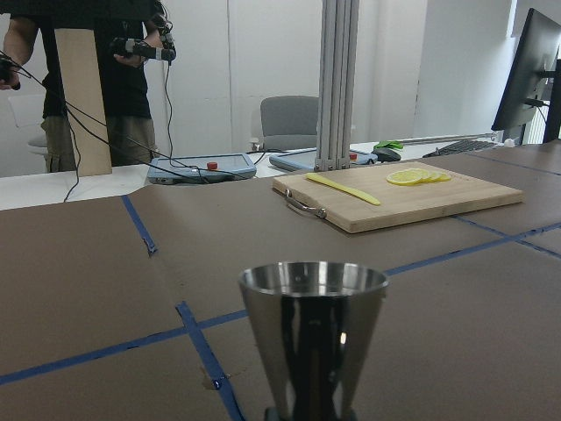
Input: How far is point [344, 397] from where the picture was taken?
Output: About 6.8 in
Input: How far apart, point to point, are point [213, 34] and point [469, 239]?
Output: About 93.2 in
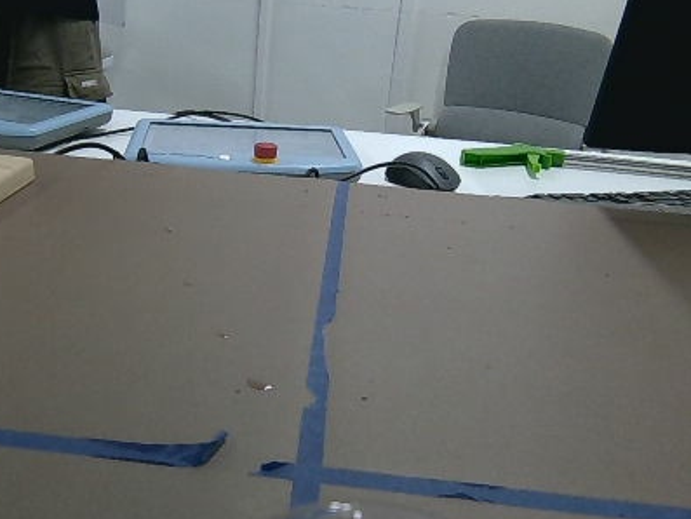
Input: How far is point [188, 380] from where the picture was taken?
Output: About 13.8 in
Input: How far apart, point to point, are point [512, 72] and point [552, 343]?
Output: About 76.7 in
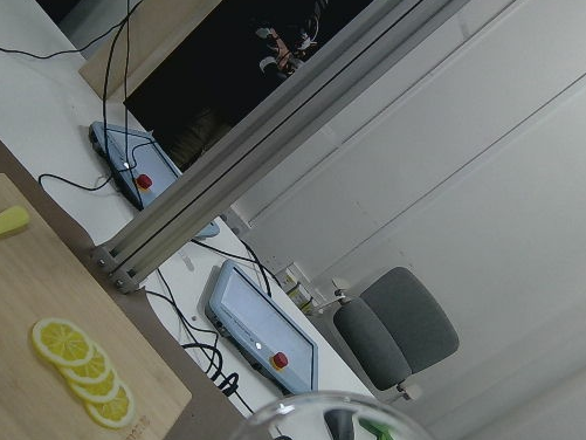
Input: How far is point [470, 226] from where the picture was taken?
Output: About 98.0 in
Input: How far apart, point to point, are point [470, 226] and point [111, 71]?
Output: About 70.5 in
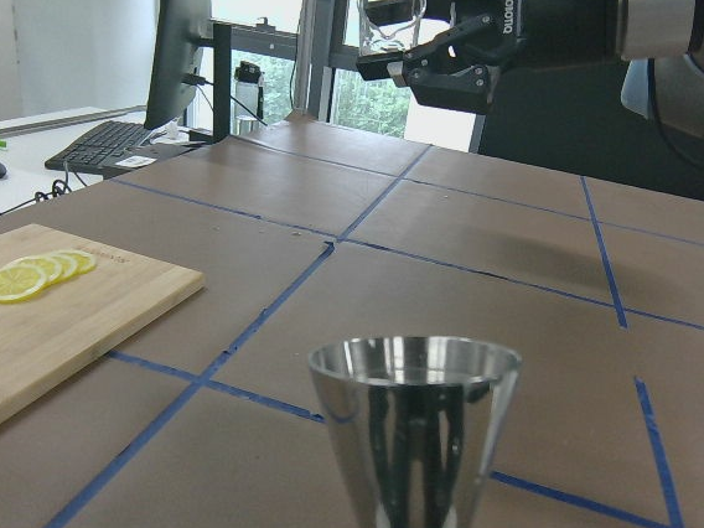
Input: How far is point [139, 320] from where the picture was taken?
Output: About 22.0 in
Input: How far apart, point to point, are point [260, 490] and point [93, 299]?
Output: About 11.0 in
